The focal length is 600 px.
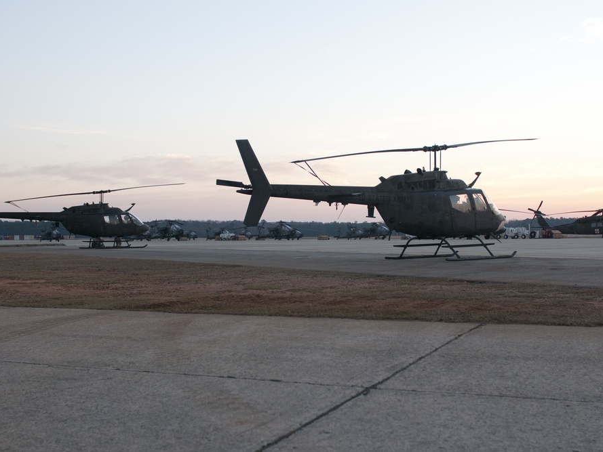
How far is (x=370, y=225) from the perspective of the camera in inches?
2877

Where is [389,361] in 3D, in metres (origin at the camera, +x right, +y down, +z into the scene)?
(0.69, 1.07, 4.69)

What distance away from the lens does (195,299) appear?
9.11 metres

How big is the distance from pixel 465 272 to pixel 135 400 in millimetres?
11297

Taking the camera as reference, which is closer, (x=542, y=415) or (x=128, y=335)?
(x=542, y=415)

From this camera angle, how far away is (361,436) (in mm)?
3075

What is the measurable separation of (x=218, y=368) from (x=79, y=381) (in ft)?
3.29

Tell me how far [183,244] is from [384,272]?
102 feet

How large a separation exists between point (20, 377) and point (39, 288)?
763 centimetres

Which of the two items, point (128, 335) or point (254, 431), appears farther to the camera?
point (128, 335)

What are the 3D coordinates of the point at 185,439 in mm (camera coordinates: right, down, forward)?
(-599, 1104, 3093)

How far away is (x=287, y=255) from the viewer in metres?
22.8

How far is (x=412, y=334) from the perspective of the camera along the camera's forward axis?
585 centimetres

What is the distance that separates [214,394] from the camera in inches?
154

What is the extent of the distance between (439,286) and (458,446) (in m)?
7.73

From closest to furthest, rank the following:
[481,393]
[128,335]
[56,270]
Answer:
1. [481,393]
2. [128,335]
3. [56,270]

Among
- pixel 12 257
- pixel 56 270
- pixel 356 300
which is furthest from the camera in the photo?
pixel 12 257

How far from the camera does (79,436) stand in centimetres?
317

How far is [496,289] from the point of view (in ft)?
32.8

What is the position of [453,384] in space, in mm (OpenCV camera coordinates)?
(1012, 1057, 3977)

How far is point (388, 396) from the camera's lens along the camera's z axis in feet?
12.2

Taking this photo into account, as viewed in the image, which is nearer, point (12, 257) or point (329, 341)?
point (329, 341)

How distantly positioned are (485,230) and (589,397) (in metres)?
17.2
